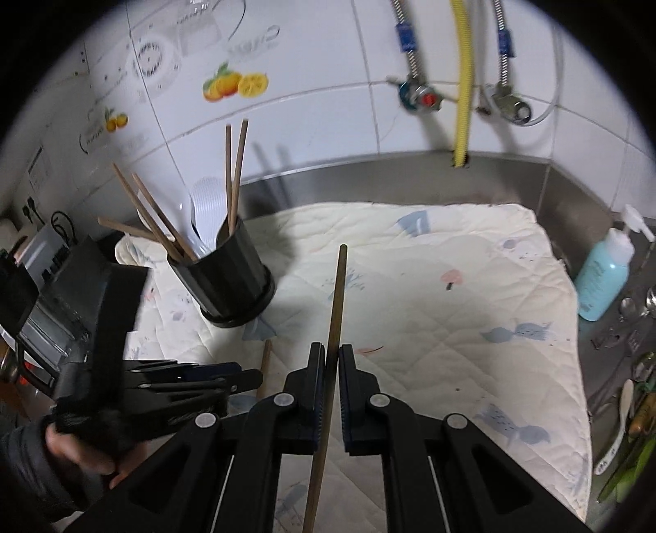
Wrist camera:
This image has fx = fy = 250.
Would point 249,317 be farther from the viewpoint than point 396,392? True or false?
True.
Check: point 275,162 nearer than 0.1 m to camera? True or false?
False.
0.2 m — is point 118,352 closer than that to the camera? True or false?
True.
